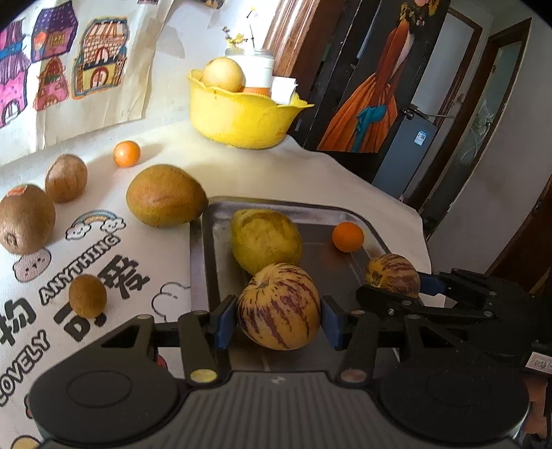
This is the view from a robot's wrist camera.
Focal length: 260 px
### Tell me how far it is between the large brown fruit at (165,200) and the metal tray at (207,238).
Roughly 48 millimetres.

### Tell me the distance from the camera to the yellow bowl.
Roughly 328 millimetres.

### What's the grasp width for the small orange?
Roughly 35 millimetres.

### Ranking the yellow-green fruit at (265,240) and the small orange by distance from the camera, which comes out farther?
The small orange.

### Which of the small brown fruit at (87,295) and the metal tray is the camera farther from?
The metal tray.

